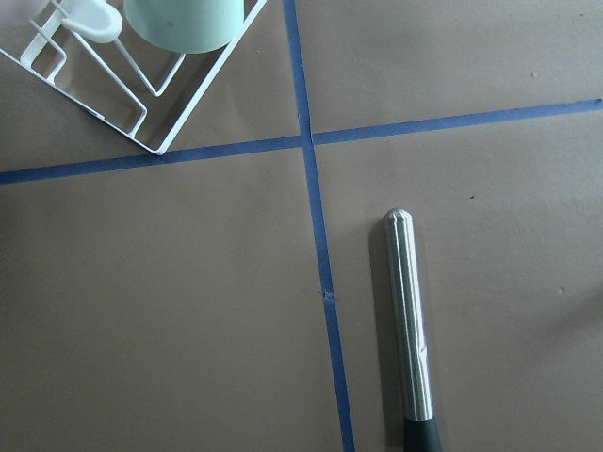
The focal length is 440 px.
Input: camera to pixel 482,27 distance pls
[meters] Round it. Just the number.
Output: 0.38
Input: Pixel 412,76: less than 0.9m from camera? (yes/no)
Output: Yes
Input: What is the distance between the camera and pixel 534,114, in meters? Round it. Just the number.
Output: 0.38
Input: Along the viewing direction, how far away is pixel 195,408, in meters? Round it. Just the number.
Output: 0.36
